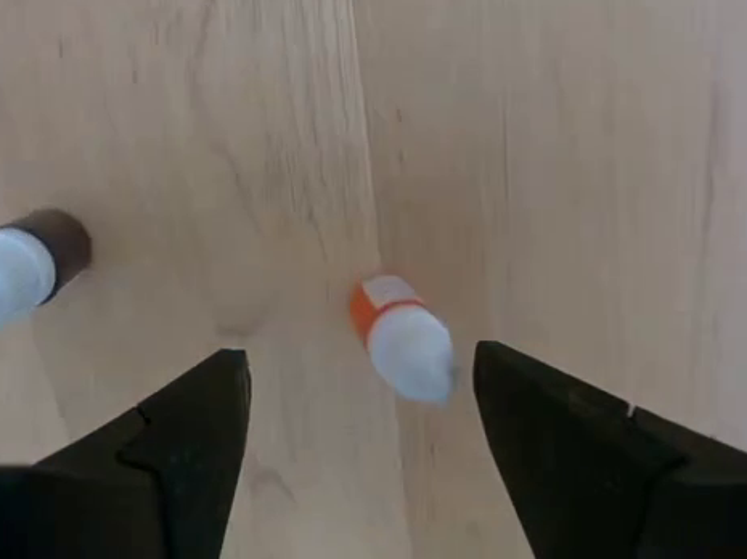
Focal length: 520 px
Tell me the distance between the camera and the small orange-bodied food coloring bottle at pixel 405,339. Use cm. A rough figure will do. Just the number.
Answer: 10
